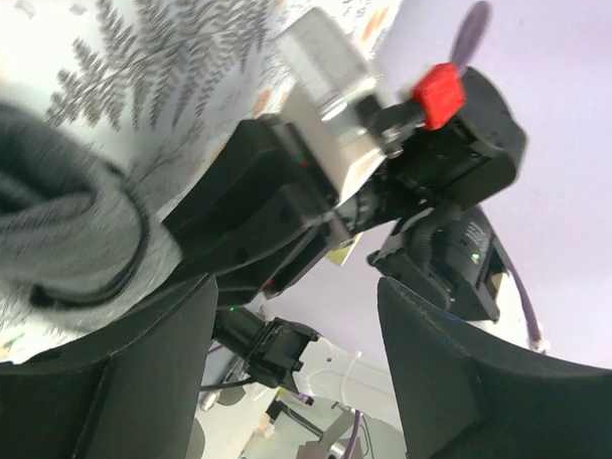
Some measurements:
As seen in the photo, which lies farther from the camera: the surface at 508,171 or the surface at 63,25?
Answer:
the surface at 508,171
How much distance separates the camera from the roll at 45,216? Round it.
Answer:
5 in
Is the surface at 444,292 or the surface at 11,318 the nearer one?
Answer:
the surface at 11,318
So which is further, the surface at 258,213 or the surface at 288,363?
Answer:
the surface at 288,363
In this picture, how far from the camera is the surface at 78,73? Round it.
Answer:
6 in
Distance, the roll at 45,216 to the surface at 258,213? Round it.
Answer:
3 in
